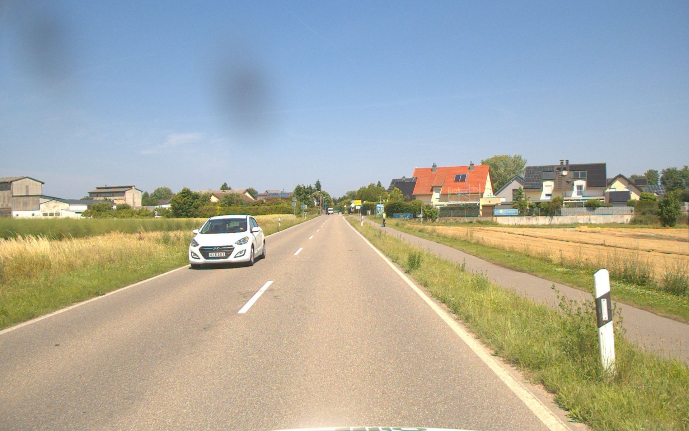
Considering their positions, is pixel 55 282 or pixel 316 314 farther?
pixel 55 282

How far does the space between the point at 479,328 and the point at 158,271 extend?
10.4 m

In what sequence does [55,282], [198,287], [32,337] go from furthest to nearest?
[55,282] > [198,287] > [32,337]

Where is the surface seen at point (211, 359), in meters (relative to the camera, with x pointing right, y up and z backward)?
(-1.44, -1.46, -6.02)

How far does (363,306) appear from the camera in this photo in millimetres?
9300

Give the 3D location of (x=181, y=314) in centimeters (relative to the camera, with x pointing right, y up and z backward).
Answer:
(-254, -147, -875)

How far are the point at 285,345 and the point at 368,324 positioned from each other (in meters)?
1.67

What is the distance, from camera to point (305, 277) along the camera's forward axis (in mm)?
13594

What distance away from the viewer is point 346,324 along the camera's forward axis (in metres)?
7.94

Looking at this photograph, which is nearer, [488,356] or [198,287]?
[488,356]

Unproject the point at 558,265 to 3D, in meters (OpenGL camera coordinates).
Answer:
(7.19, -1.75, -19.97)

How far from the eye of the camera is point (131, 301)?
1043 cm

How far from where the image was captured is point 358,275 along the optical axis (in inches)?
550

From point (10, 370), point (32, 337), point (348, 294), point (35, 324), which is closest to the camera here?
point (10, 370)

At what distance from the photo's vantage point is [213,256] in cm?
1692

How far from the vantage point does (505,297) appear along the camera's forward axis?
32.5 feet

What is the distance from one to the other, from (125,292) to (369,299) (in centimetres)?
503

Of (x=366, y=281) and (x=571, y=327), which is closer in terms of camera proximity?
(x=571, y=327)

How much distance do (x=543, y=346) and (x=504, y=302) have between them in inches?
146

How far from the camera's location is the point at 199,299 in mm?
10305

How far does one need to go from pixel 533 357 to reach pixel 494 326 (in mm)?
1370

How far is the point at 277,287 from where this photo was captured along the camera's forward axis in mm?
11570

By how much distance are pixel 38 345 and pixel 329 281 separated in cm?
663
